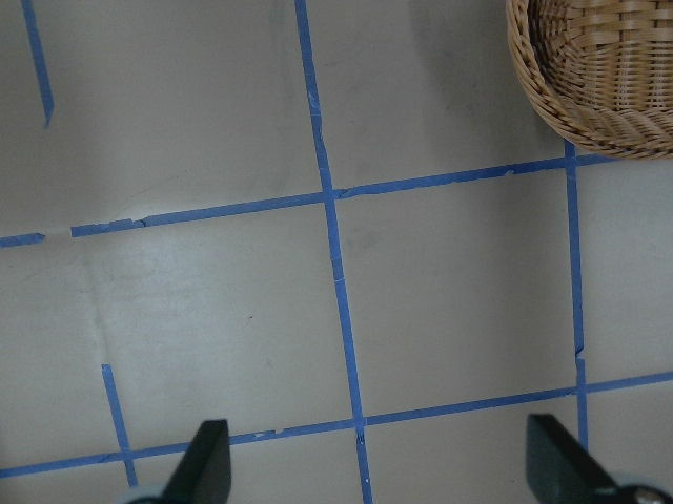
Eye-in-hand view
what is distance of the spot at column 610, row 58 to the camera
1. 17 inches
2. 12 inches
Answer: 1
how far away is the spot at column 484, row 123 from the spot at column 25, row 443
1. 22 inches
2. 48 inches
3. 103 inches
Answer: 1
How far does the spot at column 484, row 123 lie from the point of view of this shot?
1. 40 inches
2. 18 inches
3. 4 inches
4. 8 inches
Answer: 2
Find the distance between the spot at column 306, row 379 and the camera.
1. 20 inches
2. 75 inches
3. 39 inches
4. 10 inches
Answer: 1
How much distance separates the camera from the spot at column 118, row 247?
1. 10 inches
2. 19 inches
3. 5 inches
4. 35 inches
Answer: 2
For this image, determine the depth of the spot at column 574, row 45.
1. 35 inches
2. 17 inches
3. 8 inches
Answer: 2
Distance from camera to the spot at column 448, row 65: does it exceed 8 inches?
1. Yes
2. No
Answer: 1
